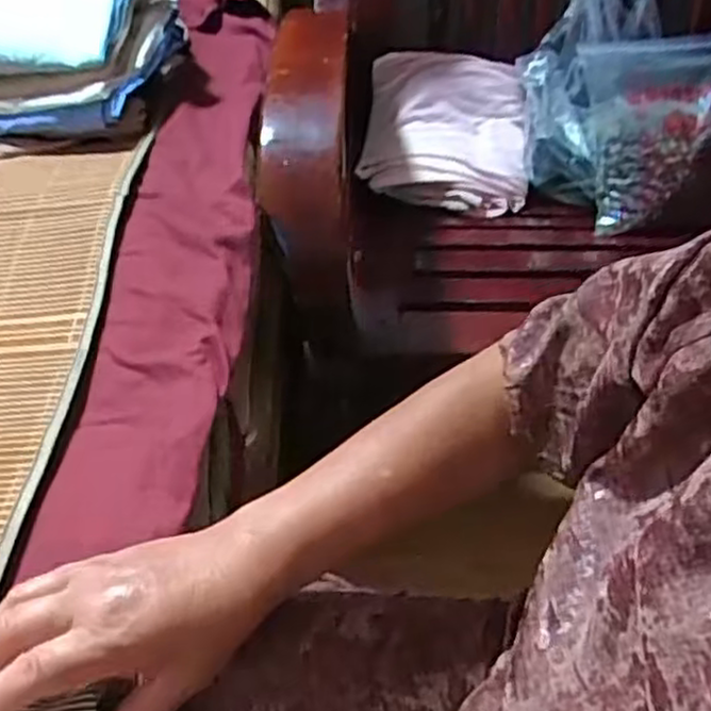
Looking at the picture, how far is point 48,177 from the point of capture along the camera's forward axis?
0.77 metres

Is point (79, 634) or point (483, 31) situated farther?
point (483, 31)

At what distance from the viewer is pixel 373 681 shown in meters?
0.45

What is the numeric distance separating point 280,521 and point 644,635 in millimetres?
219

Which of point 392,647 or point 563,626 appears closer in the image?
point 563,626

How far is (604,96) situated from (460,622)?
24.84 inches

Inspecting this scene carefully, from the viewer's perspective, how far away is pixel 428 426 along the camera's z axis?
469mm

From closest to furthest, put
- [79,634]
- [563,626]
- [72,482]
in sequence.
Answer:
[563,626] < [79,634] < [72,482]

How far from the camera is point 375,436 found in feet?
1.57

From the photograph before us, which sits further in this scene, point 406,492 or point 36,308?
point 36,308

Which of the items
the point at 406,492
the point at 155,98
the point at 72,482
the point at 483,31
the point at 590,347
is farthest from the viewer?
the point at 483,31

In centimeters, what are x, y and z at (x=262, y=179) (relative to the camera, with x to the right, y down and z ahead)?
(-7.7, -14.5, 64.4)

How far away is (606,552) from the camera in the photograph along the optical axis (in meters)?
0.33

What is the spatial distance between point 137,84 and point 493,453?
1.805ft

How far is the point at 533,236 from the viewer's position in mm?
907

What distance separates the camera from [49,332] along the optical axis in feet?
2.06

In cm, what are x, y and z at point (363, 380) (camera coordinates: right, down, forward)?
(0.8, 2.5, 78.4)

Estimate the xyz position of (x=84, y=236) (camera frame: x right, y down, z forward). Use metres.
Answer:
(-0.239, -0.105, 0.692)

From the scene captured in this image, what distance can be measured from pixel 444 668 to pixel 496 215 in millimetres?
610

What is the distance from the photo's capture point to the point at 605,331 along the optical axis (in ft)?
1.33

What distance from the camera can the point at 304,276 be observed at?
2.290 ft

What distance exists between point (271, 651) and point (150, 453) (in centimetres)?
18.0

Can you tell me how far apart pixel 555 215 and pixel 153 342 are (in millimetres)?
531
